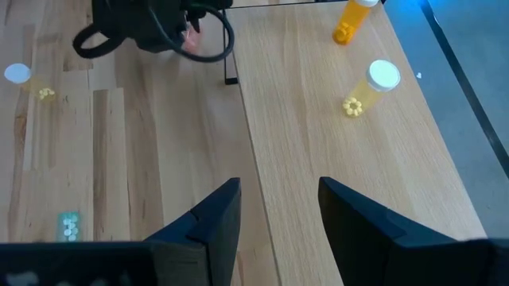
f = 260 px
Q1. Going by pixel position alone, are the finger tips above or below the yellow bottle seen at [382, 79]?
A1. below

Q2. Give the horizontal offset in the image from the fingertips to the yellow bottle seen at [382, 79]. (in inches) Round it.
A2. 3 in right

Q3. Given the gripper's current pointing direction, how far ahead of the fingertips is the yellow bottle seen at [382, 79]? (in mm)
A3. 116 mm

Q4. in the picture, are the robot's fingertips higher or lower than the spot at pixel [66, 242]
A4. higher

